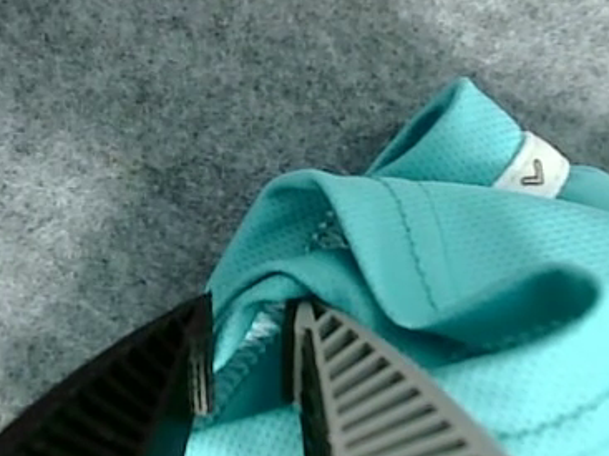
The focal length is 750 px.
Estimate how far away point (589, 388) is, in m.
0.12
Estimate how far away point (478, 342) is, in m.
0.13
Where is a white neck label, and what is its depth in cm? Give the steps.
Position in the image: (538, 171)
Opposite edges: (513, 159), (561, 188)
Size in pixels = √((561 − 513)² + (188 − 159)²) = 56 px
True size ≈ 1.0 cm
Distance from the camera = focal length × true size / size in pixels = 750 × 1.0 / 56 = 13.4 cm
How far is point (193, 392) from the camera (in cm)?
12.0
